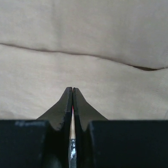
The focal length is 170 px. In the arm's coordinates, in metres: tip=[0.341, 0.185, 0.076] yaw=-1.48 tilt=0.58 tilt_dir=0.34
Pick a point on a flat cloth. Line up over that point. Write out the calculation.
Flat cloth: at (64, 17)
Where the gripper would land: (80, 70)
Gap right in the image ≈ -0.018 m
Gap up in the image ≈ 0.063 m
Image right, in the arm's axes = (cos(yaw), sin(yaw)) = (cos(-1.48), sin(-1.48)) = (0.091, -0.996)
Image up, in the arm's axes = (-sin(yaw), cos(yaw)) = (0.996, 0.091)
Move = gap right · image right + gap up · image up = -0.018 · (0.091, -0.996) + 0.063 · (0.996, 0.091) = (0.061, 0.024) m
New position = tip + move = (0.341, 0.185) + (0.061, 0.024) = (0.402, 0.209) m
Distance to move = √(0.061² + 0.024²) = 0.066 m
Lined up before moving (within 0.02 m)? 0.066 ≥ 0.02, so no
